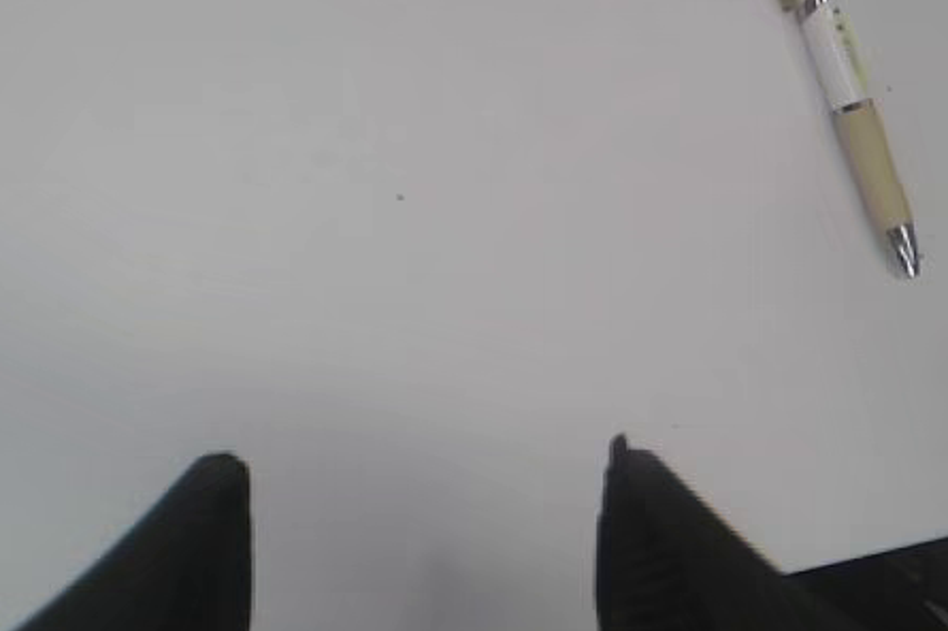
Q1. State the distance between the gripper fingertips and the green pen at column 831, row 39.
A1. approx 10.1 inches

